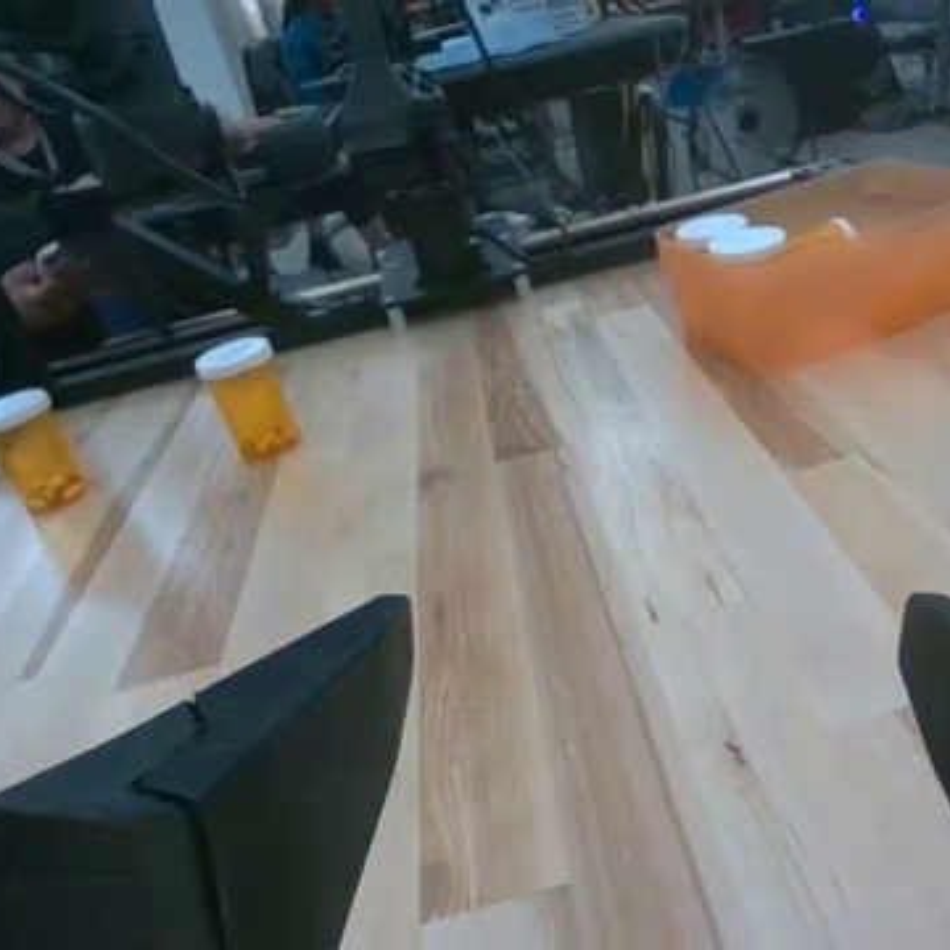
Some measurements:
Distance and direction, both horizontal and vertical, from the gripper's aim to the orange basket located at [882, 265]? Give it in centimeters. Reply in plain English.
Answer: For the TCP to aim directly at the orange basket located at [882, 265], the required in-plane correction is 16.1 centimeters right and 0.0 centimeters up.
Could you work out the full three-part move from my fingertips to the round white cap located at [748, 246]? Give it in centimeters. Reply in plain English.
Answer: My fingers reach the round white cap located at [748, 246] once I move 8.6 centimeters right, 0.9 centimeters up and 41.2 centimeters forward.
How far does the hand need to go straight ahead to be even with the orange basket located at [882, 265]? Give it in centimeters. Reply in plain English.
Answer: The along-axis distance from the fingertips to the orange basket located at [882, 265] works out to 40.0 centimeters.
